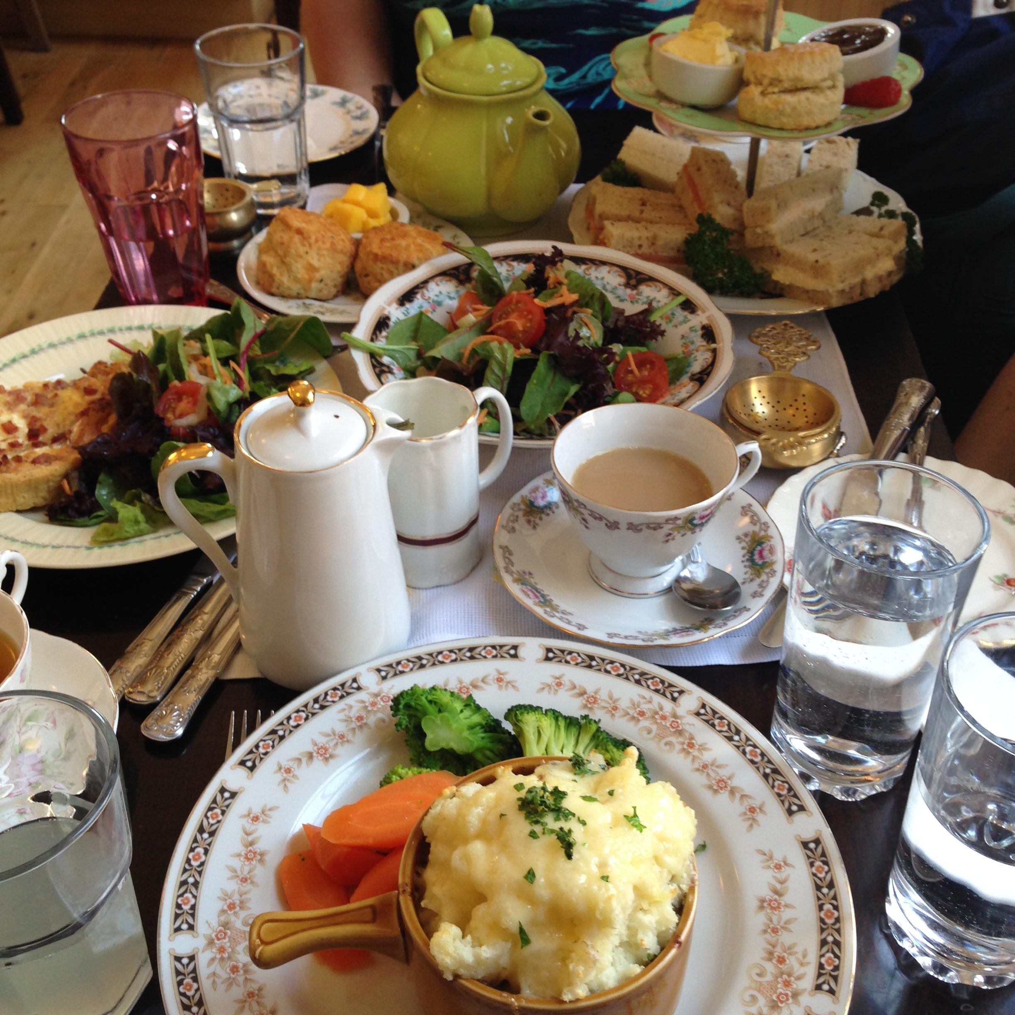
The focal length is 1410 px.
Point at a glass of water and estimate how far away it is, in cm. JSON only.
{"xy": [869, 617], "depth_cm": 64.5}
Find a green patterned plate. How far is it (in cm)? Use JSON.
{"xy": [726, 115], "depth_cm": 89.4}
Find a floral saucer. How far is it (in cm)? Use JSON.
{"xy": [611, 616], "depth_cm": 73.2}
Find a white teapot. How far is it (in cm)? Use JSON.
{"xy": [307, 533], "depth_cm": 65.1}
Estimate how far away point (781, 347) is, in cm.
87.2
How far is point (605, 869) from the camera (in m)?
0.546
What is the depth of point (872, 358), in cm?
90.4
